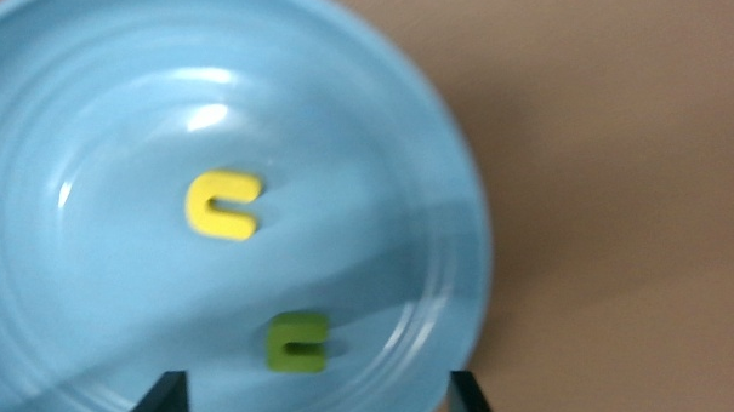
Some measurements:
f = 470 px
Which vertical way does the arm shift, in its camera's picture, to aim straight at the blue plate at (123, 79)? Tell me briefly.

Should be up.

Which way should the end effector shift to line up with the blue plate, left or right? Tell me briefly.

Left, that's it.

